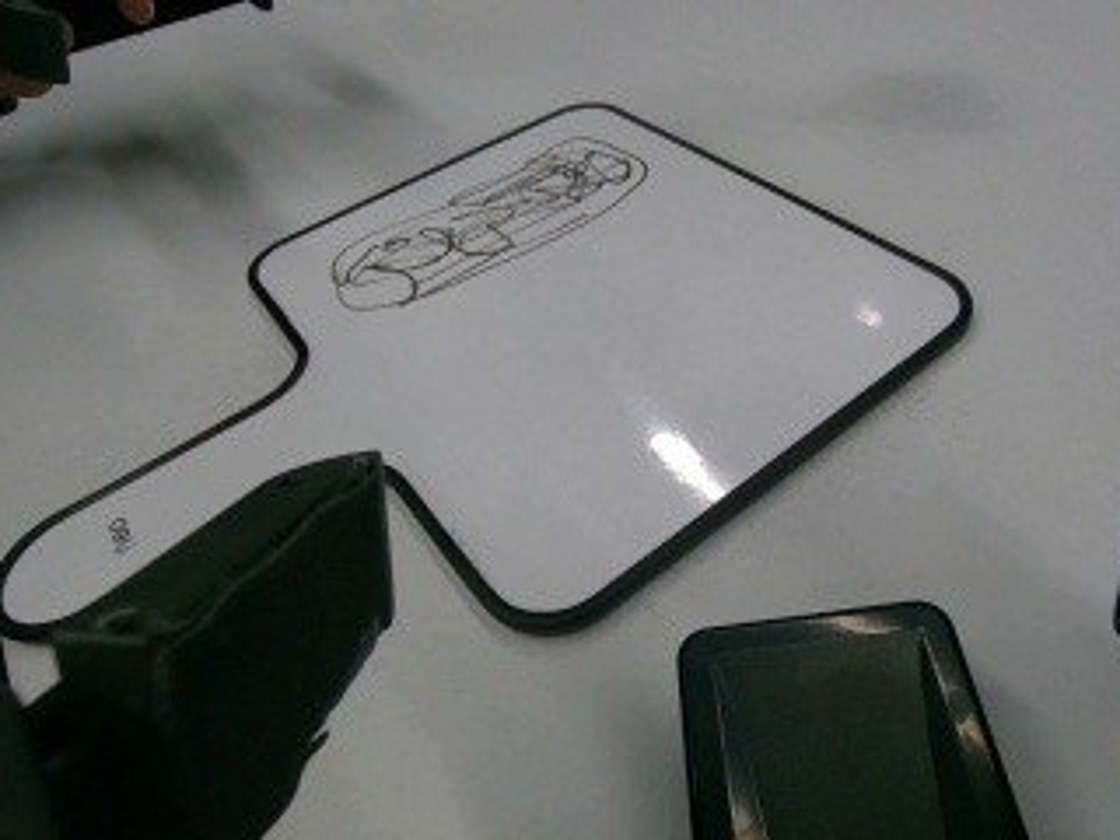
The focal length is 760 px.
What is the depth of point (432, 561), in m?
0.182
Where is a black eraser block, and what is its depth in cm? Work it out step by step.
Position in the image: (834, 726)
Opposite edges: (684, 720), (985, 720)
Size in pixels = 985 − 684 = 301 px
Real size ≈ 4.7 cm
Distance = focal length × real size / size in pixels = 760 × 4.7 / 301 = 11.9 cm
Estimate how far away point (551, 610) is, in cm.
16.6
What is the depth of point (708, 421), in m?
0.196
